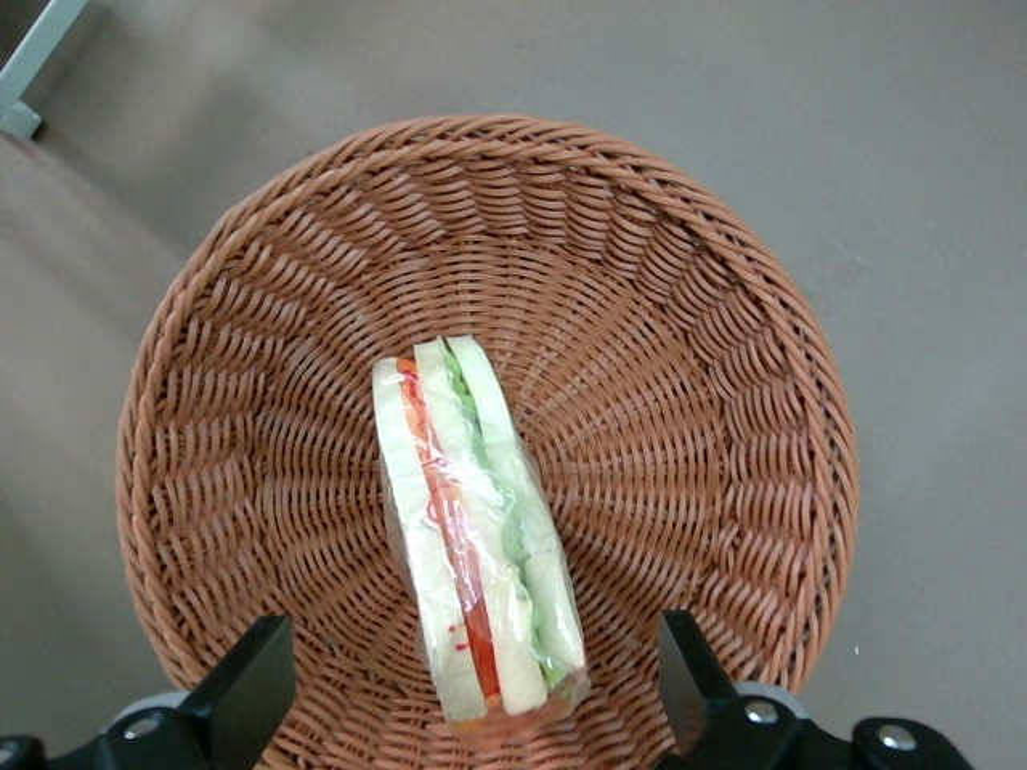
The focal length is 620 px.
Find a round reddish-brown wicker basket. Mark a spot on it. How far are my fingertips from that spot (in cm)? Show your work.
Where the fingertips would meet: pixel (472, 593), depth ≈ 16.3 cm
Round reddish-brown wicker basket: pixel (689, 369), depth ≈ 28.2 cm
Ahead = object depth - fingertip depth = 28.2 - 16.3 = 11.9 cm
Right of the fingertips ≈ 9.0 cm
Down from the fingertips ≈ -6.4 cm
Straight-line distance = sqrt(ahead^2 + right^2 + down^2) = sqrt(11.9^2 + 9.0^2 + (-6.4)^2) = 16.2 cm
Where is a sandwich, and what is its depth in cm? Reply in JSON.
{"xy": [474, 536], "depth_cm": 20.3}
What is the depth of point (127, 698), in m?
0.31
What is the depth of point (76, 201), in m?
0.30
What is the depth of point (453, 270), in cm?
28.4
